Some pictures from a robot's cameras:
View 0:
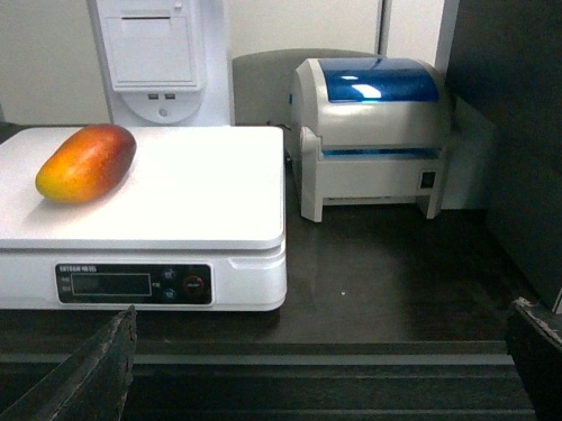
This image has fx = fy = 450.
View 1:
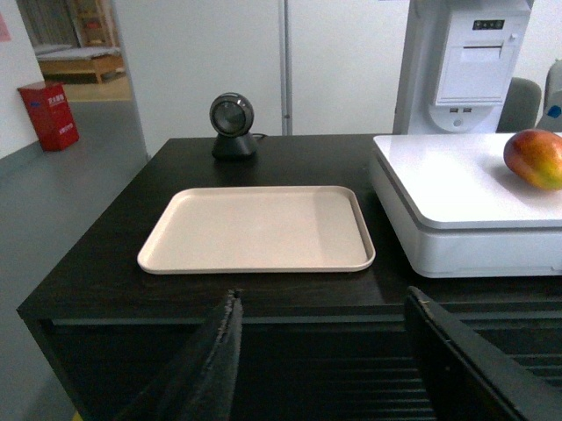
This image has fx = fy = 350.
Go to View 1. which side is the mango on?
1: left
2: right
2: right
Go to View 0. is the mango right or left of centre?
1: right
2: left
2: left
